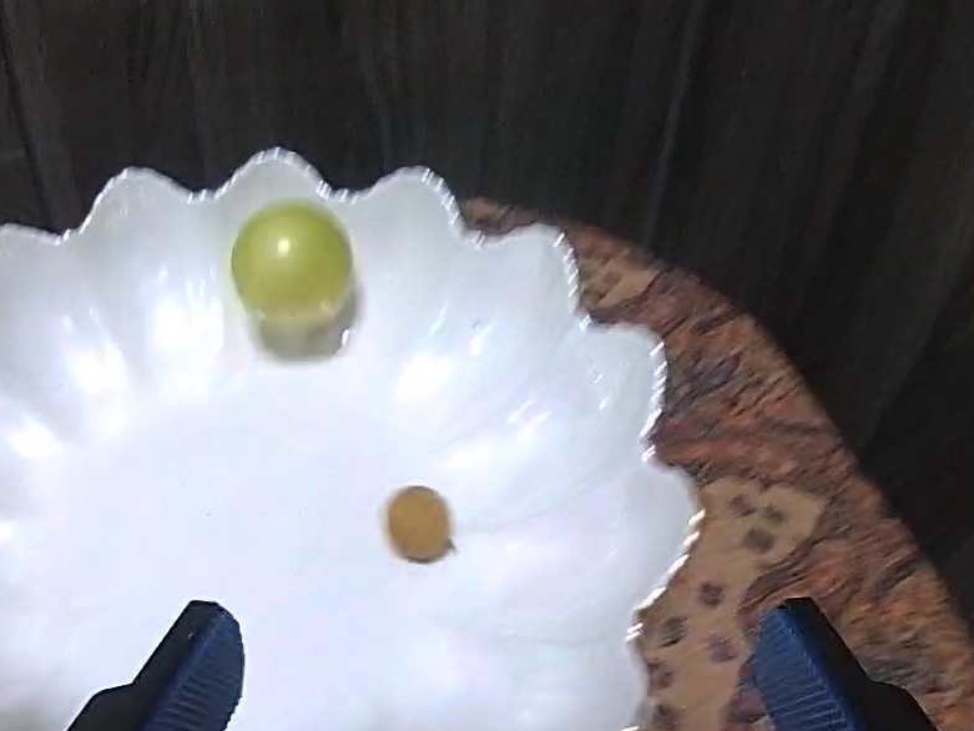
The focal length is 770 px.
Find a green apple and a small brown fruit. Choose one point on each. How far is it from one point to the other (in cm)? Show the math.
Green apple: pixel (291, 263), depth ≈ 26.5 cm
Small brown fruit: pixel (419, 522), depth ≈ 24.6 cm
Difference in the image plane ≈ 10.0 cm
Depth difference = 26.5 - 24.6 = 1.9 cm
Straight-line distance = sqrt(difference in the image plane^2 + depth difference^2) = sqrt(10.0^2 + 1.9^2) = 10.2 cm
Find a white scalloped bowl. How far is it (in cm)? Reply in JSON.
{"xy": [14, 488], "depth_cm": 24.3}
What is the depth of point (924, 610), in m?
0.25
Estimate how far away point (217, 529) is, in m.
0.25
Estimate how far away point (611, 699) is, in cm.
16.9
